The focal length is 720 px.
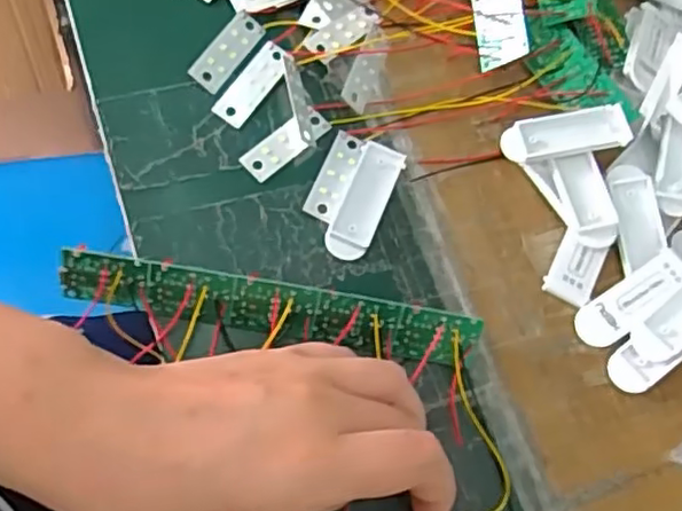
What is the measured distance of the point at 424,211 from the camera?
339mm

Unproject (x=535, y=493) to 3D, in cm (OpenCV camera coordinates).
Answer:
(8.1, 9.9, 30.6)

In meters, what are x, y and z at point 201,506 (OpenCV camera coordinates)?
(-0.045, 0.080, 0.230)

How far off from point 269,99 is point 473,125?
3.96 inches

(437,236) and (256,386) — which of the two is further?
(437,236)

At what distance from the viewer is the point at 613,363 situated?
323 mm

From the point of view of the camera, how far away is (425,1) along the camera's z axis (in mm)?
366

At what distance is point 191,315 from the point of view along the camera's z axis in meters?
0.302

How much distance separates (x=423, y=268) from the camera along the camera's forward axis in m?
0.332

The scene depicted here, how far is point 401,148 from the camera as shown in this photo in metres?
0.346

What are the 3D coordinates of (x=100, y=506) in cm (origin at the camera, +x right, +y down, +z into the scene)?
(-7.7, 8.1, 23.1)

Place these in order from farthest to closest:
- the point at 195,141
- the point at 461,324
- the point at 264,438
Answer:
the point at 195,141 > the point at 461,324 > the point at 264,438

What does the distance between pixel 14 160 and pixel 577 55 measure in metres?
0.984

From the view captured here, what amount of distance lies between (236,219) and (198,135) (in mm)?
46

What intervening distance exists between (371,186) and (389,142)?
0.025m

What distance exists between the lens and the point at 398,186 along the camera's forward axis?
0.341 metres

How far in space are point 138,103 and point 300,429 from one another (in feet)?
0.602

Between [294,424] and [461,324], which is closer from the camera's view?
[294,424]

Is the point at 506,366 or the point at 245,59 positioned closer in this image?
the point at 506,366

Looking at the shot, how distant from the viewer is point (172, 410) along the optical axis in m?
0.240

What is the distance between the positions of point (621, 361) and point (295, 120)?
7.27 inches

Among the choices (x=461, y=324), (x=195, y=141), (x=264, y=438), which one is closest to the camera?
(x=264, y=438)

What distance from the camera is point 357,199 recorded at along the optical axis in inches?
13.14
